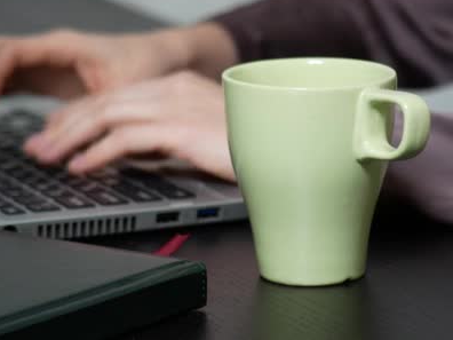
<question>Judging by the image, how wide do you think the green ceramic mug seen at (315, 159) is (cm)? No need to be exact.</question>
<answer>9 centimetres</answer>
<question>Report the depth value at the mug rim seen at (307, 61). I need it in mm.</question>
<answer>816 millimetres</answer>
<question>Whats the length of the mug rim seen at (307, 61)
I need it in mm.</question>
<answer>87 millimetres</answer>
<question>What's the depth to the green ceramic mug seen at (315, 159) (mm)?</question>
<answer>758 millimetres</answer>
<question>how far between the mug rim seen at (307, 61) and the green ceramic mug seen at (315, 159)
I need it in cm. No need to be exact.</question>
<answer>8 centimetres</answer>
